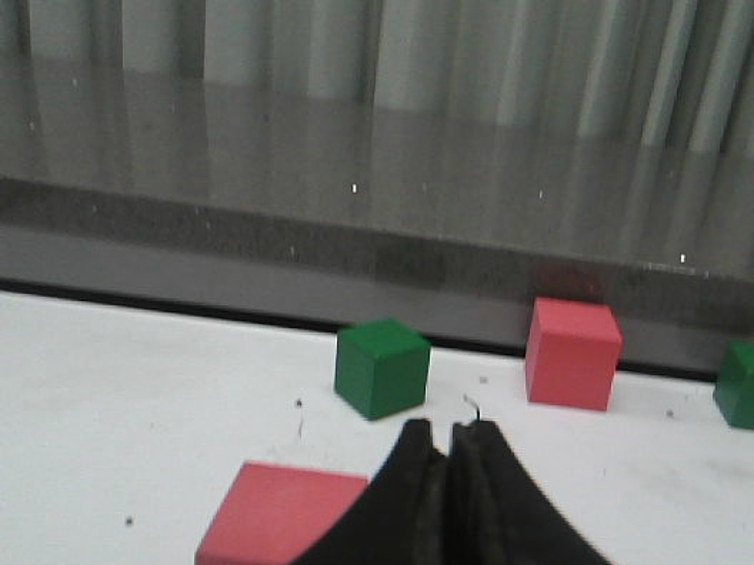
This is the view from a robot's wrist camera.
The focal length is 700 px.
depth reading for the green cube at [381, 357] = 46.2 cm
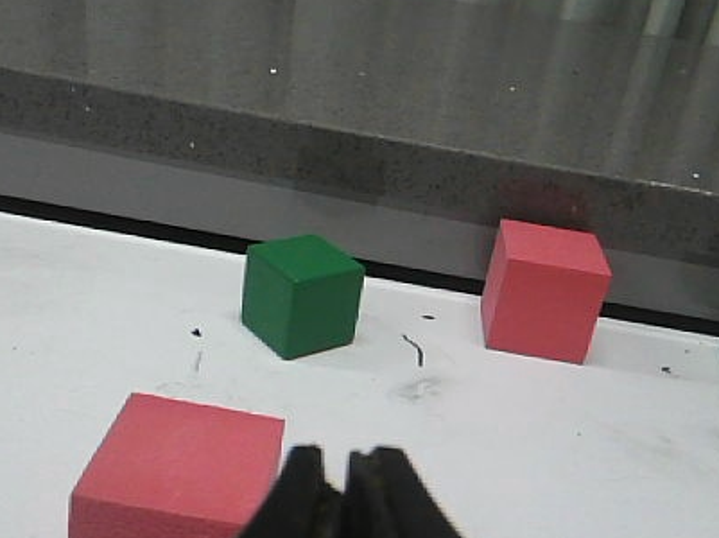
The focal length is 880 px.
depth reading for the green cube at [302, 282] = 45.7 cm
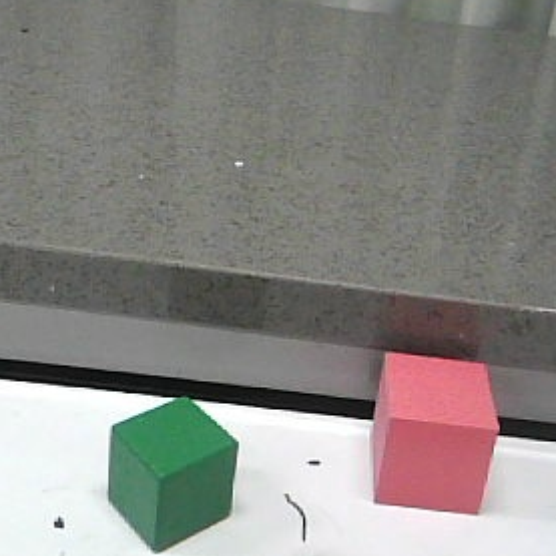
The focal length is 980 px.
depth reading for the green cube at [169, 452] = 49.3 cm
